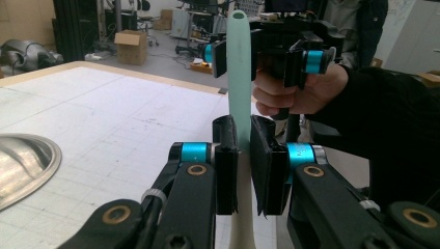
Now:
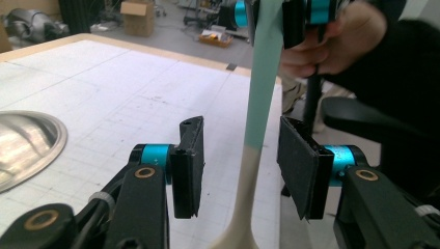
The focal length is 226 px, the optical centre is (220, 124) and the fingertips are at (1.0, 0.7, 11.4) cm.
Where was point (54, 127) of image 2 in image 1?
[48, 148]
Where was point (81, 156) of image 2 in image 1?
[75, 176]
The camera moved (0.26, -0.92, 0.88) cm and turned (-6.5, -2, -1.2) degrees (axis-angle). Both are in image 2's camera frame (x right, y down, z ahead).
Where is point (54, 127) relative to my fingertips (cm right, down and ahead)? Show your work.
Same point in image 1: (48, 148)
Lens distortion: small
Corrected for the turn = (48, 148) rotated by (6.5, 2, 1.2) degrees = (61, 119)
Parallax in y = 119 − 127 = -8 px, too small to triangulate
Depth ≈ 27.5 cm
Right of the camera ≈ -20.4 cm
Down from the camera ≈ 0.4 cm
Offset = (right, down, depth) − fingertips = (-20.4, 0.4, 27.5) − (1.0, 0.7, 11.4) = (-21.4, -0.3, 16.1) cm
Between the fingers? no
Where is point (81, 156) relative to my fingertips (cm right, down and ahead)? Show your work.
Same point in image 1: (75, 176)
Lens distortion: small, but the parallax is too slight for a reliable depth
Depth ≈ 25.1 cm
Right of the camera ≈ -15.6 cm
Down from the camera ≈ 3.6 cm
Offset = (right, down, depth) − fingertips = (-15.6, 3.6, 25.1) − (1.0, 0.7, 11.4) = (-16.6, 2.9, 13.7) cm
Between the fingers? no
